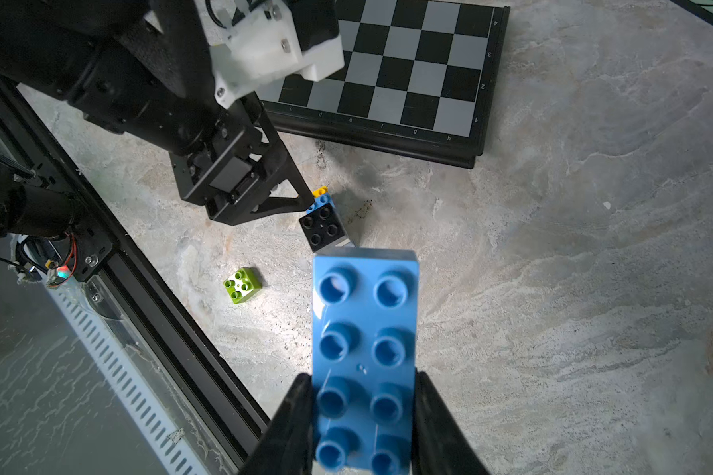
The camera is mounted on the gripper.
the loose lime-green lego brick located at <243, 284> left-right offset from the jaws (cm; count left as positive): +14.6
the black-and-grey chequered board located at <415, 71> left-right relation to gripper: right
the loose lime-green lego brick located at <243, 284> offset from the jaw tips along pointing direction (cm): 21.2
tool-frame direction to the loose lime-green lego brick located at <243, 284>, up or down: down
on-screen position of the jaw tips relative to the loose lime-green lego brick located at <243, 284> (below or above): below
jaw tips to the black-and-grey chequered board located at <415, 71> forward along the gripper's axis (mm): 304
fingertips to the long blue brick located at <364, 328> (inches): 1.1
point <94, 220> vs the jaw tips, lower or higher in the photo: higher
